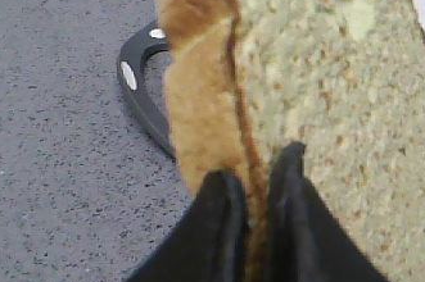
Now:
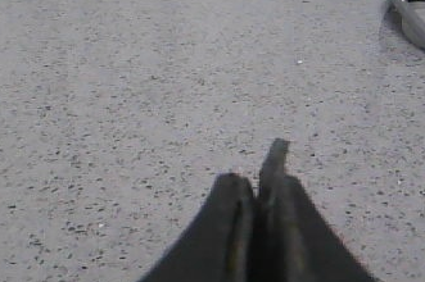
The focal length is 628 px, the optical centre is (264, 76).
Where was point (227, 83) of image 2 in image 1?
out of view
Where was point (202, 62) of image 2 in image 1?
out of view
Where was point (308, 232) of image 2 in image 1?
on the gripper
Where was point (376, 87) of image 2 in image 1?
[113, 241]
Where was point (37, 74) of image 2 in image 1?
out of view
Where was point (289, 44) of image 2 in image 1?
[12, 182]
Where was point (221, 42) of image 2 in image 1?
out of view
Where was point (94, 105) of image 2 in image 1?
out of view
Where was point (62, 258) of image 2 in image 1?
out of view
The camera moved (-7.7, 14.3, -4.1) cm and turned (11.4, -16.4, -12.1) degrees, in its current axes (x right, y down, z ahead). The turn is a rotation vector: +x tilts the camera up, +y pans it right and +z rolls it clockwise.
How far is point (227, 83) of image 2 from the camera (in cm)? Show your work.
Same point in image 1: out of view, so can't triangulate
Estimated depth ≈ 37.3 cm
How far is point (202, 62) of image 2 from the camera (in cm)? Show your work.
Same point in image 1: out of view, so can't triangulate
Estimated depth ≈ 40.2 cm
